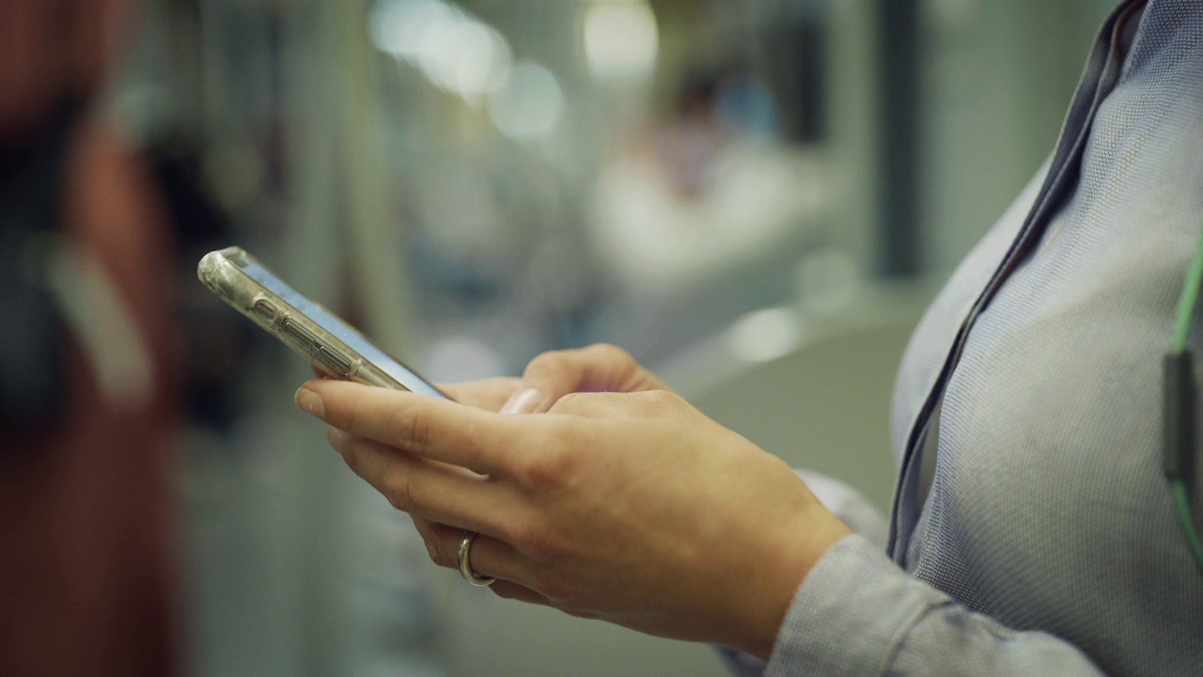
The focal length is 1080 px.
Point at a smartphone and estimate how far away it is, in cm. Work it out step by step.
Position in the image: (304, 324)
Opposite edges: (201, 259), (446, 399)
Size in the image = sqrt((446 - 201)^2 + (399 - 259)^2) = 282 px
Physical size ≈ 9.5 cm
Depth = focal length * physical size / size in the image = 1080 * 9.5 / 282 = 36.4 cm
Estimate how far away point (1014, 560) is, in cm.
33.3
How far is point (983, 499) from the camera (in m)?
0.337
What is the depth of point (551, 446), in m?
0.317
